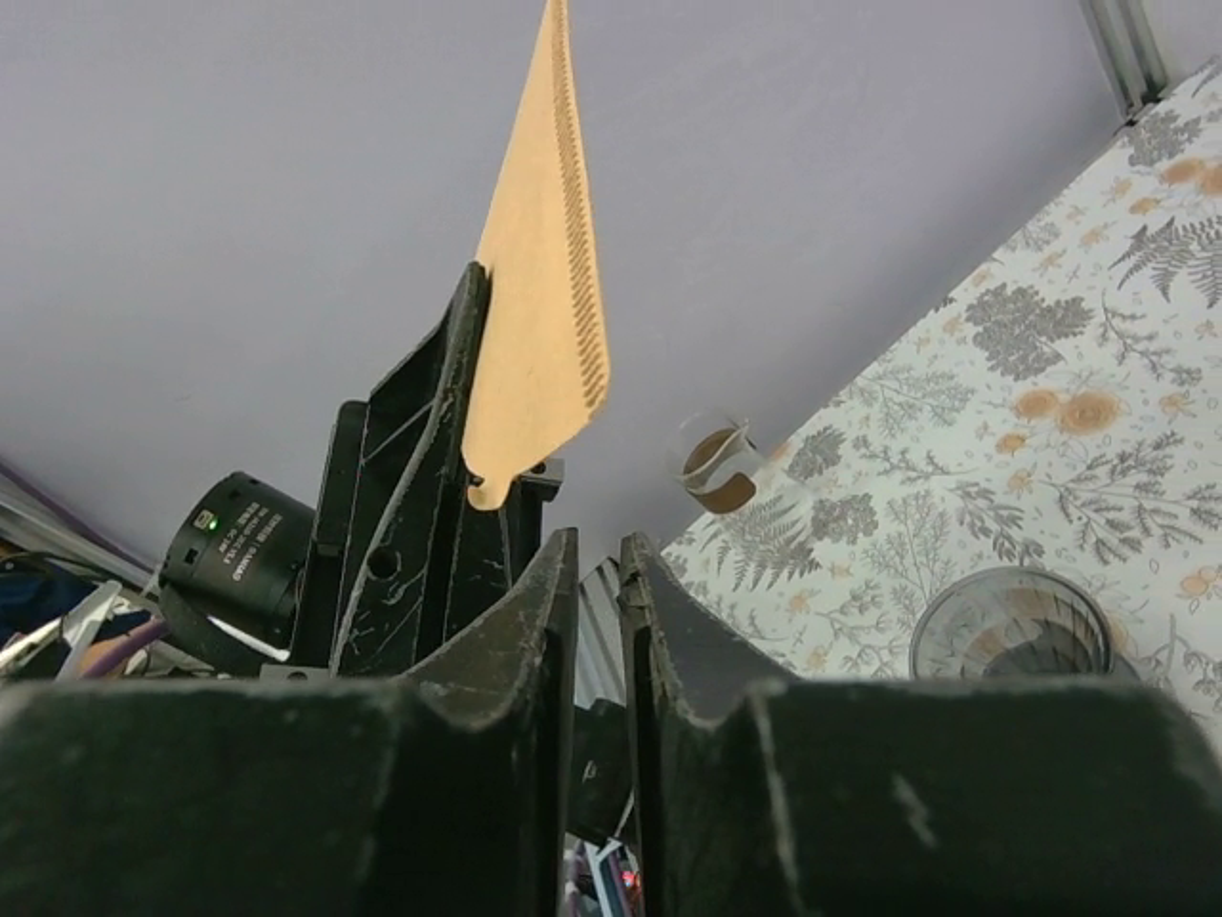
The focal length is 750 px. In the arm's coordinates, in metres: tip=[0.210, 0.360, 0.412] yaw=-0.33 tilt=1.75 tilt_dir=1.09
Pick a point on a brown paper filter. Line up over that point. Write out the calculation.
Brown paper filter: pixel (541, 371)
Going straight down, the gripper lands at: (597, 549)
Offset right in the image ≈ 0.017 m, ignoring height (the point only appears left of the landing spot because of the viewpoint)
Offset up in the image ≈ 0.005 m
Image right, in the arm's axes = (cos(yaw), sin(yaw)) = (cos(-0.33), sin(-0.33)) = (0.946, -0.324)
Image up, in the arm's axes = (-sin(yaw), cos(yaw)) = (0.324, 0.946)
Move = offset right · image right + offset up · image up = 0.017 · (0.946, -0.324) + 0.005 · (0.324, 0.946) = (0.018, -0.001) m
New position = tip + move = (0.210, 0.360) + (0.018, -0.001) = (0.228, 0.359) m
Length of the move = √(0.018² + (-0.001)²) = 0.018 m
Lined up to begin with (within 0.02 m)? 0.018 < 0.02, so yes
